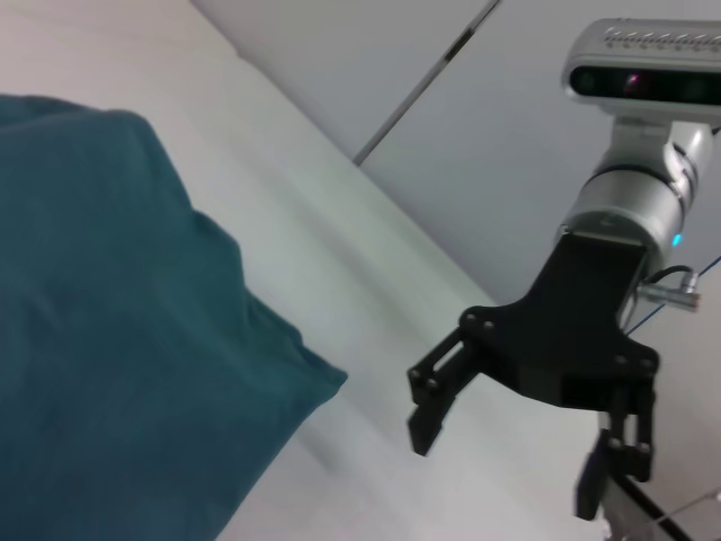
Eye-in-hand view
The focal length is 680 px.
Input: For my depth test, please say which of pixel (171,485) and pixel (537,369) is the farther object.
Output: pixel (537,369)
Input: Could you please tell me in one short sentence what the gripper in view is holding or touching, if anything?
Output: The gripper is open and doesn't appear to be holding or touching anything.
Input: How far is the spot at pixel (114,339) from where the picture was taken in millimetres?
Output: 253 mm
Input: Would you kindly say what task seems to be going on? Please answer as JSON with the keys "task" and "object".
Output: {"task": "handling fabric, possibly folding or spreading it", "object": "teal cloth on a white surface"}
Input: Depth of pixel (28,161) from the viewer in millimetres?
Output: 273 mm
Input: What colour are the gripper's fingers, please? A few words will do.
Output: Black
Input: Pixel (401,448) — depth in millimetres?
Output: 415 mm
